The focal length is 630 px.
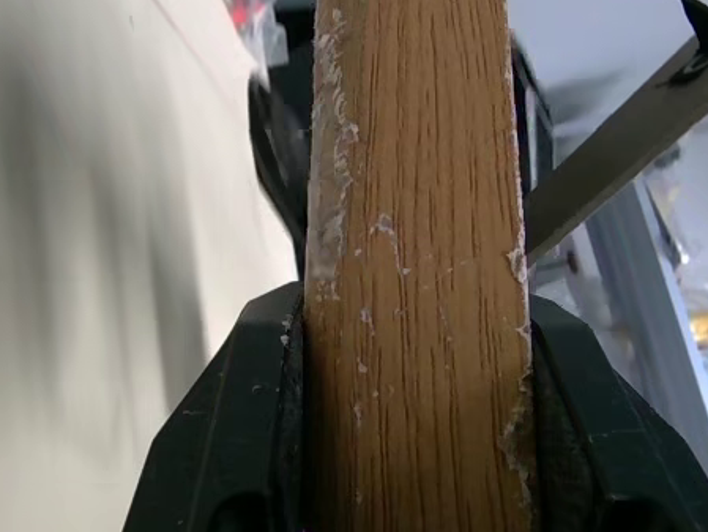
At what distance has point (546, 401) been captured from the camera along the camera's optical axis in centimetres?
7.0

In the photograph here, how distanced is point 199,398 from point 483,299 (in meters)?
0.04

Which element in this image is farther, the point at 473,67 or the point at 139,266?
the point at 139,266

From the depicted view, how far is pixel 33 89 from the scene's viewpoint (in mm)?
220

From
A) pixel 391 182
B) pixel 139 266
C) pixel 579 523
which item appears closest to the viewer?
pixel 579 523

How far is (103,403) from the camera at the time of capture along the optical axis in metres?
0.23

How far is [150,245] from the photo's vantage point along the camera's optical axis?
12.14 inches

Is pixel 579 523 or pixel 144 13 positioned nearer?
pixel 579 523

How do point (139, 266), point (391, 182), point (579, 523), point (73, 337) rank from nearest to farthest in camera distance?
point (579, 523)
point (391, 182)
point (73, 337)
point (139, 266)

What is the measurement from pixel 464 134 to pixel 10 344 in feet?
0.53

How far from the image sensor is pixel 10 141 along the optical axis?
0.20 meters

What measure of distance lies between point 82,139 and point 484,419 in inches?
9.03

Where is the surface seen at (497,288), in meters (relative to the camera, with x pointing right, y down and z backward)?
(0.017, 0.003, -0.076)

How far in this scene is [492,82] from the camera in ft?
0.28

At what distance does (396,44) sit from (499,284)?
0.04m

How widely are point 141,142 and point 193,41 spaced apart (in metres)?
0.17

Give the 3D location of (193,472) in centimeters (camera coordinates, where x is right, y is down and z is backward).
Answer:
(-1.6, 2.0, -6.0)

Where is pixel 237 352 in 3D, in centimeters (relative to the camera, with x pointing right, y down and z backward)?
(-1.4, 1.0, -7.4)

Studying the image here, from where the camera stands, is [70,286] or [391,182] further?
[70,286]

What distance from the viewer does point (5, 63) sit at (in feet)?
0.67

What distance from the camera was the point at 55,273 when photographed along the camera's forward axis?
0.710 feet

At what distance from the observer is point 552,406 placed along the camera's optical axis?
6.8 cm

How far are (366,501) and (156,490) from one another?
2.4 centimetres
